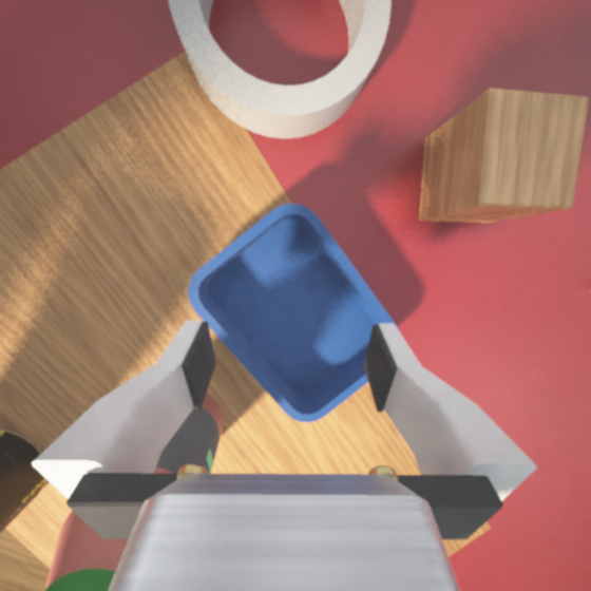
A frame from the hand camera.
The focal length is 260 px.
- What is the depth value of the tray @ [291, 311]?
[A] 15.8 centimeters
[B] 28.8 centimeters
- A
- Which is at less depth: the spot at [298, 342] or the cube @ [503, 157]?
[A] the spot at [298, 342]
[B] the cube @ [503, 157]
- B
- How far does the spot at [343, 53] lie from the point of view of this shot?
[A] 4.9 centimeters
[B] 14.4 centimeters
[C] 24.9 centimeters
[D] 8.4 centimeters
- B
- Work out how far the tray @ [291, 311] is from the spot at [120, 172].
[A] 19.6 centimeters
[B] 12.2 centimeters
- B
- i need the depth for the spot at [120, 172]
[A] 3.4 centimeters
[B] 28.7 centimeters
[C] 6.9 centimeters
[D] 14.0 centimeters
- D
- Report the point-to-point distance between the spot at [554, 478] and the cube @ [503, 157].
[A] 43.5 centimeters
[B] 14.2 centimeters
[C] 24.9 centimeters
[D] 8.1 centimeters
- C
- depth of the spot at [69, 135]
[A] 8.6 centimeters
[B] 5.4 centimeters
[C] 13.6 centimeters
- C
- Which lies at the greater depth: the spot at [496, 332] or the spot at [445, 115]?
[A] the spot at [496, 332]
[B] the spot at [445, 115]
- A
